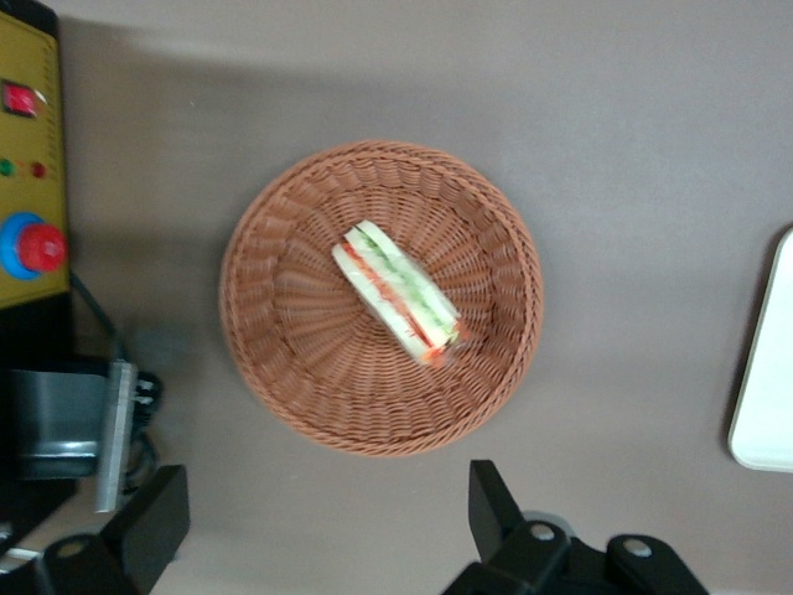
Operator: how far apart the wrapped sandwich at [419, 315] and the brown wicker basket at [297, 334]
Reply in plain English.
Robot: The wrapped sandwich at [419, 315] and the brown wicker basket at [297, 334] are 166mm apart.
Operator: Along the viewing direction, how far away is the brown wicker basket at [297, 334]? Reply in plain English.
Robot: The brown wicker basket at [297, 334] sits 488mm from the camera.
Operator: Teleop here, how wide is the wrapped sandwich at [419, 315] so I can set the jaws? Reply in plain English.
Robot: For the wrapped sandwich at [419, 315], the width is 53mm.
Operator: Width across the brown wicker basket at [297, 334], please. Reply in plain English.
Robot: The estimated width of the brown wicker basket at [297, 334] is 289mm.
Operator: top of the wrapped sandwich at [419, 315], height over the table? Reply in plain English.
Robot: The top of the wrapped sandwich at [419, 315] is 135mm above the table.
